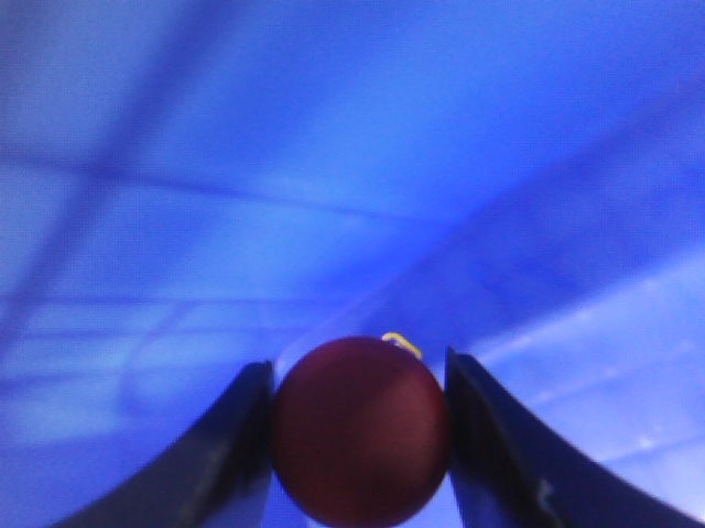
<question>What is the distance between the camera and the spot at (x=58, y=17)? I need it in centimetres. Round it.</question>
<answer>Roughly 9 cm from the viewpoint.</answer>
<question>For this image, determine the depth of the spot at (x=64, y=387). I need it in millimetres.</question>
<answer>Roughly 209 mm from the viewpoint.</answer>
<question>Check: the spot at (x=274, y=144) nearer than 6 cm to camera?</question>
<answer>no</answer>
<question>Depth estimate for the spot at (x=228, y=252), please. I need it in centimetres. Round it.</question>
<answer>Approximately 17 cm.</answer>
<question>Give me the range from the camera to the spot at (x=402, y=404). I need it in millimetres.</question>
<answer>Looks like 108 mm.</answer>
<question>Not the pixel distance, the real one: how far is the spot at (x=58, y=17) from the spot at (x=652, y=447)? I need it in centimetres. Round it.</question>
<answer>It's about 17 cm.</answer>
